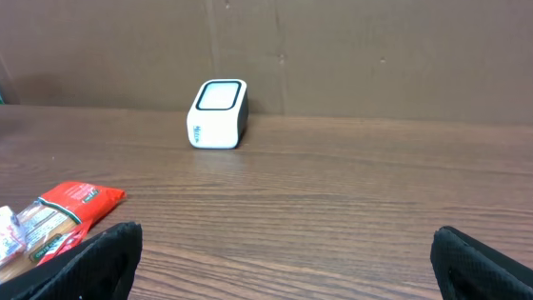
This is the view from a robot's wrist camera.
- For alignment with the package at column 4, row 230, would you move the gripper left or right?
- It's left for the package at column 4, row 230.
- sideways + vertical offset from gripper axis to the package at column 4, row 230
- Move 10.5 in left and 5.4 in down.
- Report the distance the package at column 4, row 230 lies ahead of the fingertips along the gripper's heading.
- 5.9 in more.
